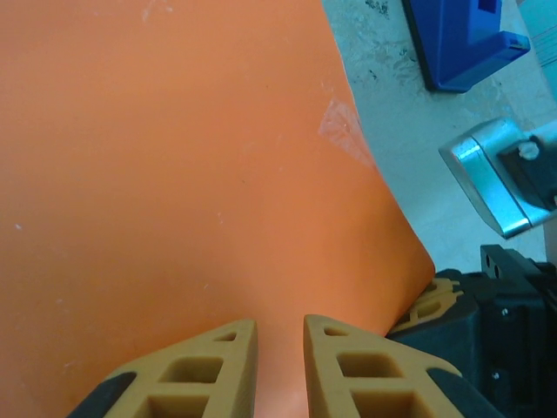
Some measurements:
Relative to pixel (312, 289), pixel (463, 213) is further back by 0.18 m.
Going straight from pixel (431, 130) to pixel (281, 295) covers 0.25 m.
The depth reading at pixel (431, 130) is 0.30 m.
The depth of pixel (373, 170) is 0.15 m.
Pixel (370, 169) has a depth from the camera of 0.14 m.
